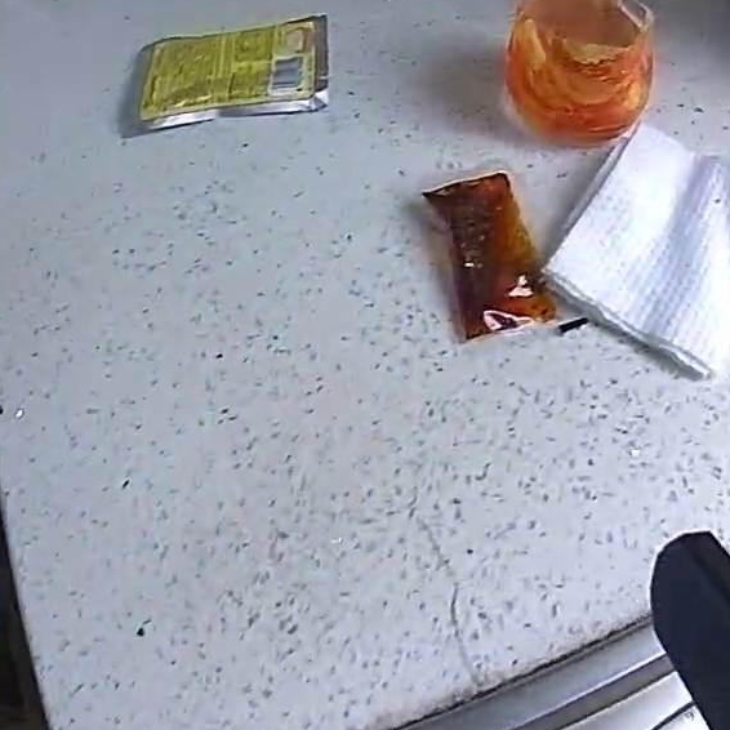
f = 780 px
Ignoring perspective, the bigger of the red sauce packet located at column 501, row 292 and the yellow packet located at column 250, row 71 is the yellow packet.
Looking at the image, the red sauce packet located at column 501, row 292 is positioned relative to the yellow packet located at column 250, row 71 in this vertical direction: down.
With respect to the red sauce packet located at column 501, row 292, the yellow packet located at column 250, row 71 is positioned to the left in the frame.
